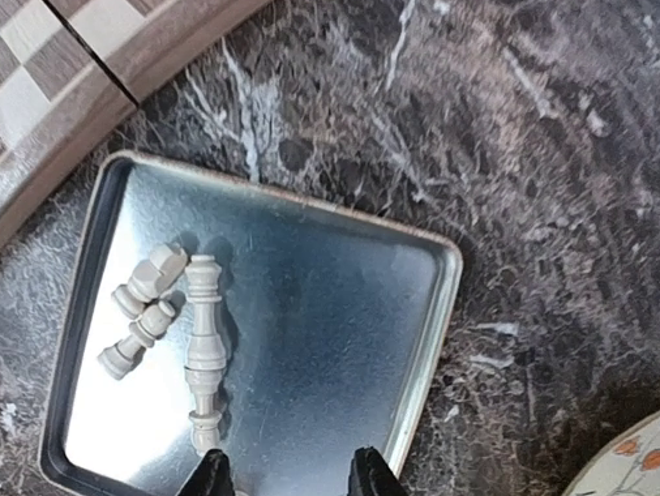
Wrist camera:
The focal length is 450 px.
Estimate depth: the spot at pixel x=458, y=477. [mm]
It's 203 mm away.
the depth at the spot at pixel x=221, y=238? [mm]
I'd say 197 mm.
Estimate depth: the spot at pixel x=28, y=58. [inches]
Somewhere near 6.6 in.
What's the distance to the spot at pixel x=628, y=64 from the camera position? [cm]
I'd estimate 22.6 cm.
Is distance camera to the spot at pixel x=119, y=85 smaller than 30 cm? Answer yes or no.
Yes.
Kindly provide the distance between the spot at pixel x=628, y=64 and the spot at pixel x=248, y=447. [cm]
~31.1 cm
